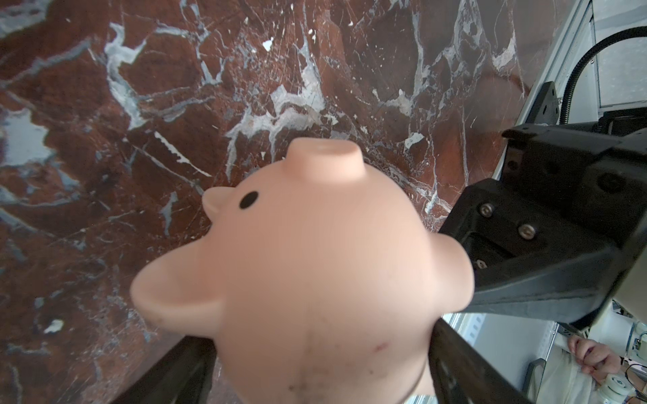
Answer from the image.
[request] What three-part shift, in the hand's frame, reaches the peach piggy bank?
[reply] left: 1 millimeter, up: 41 millimeters, back: 16 millimeters
